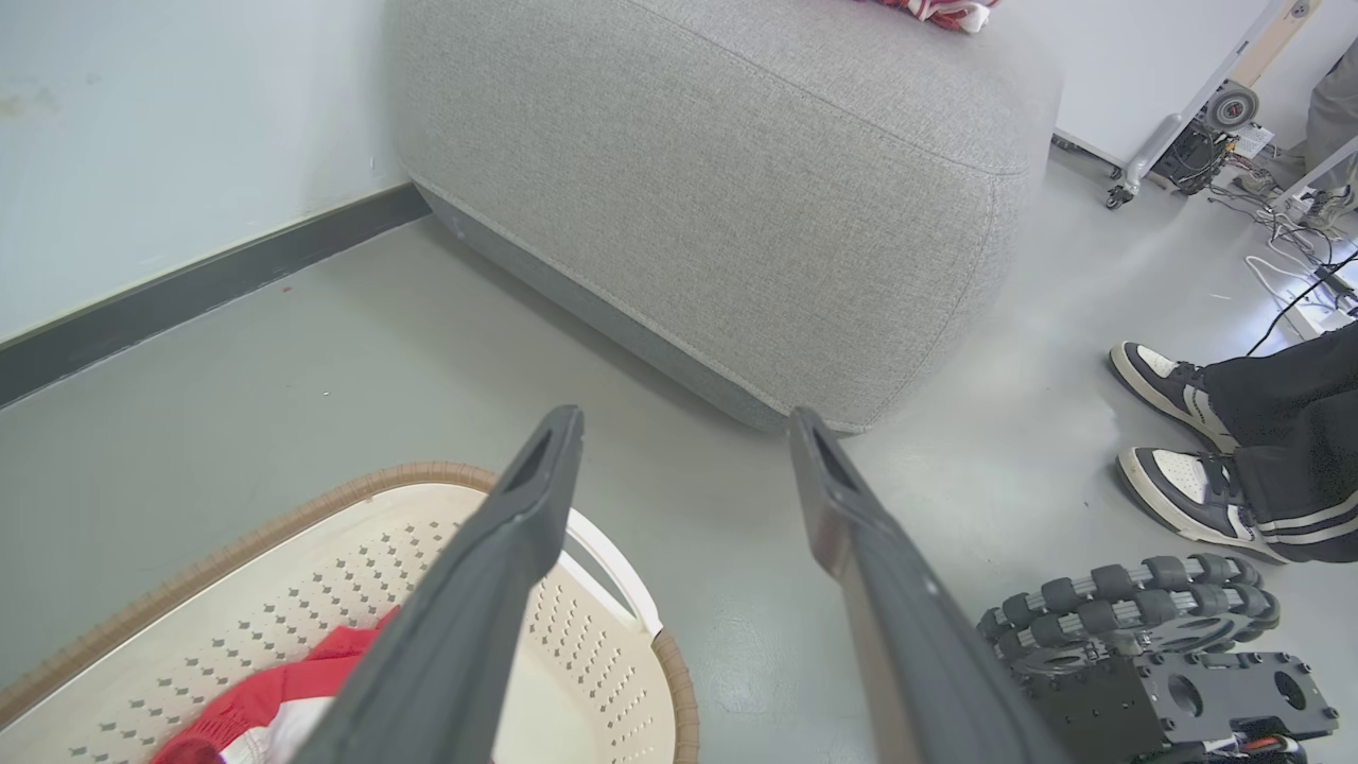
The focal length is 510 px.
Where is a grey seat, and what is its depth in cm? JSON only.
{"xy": [744, 212], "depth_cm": 33.7}
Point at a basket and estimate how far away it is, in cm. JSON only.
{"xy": [350, 551], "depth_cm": 26.7}
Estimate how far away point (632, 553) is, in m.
0.424
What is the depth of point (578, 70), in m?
0.343
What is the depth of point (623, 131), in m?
0.348
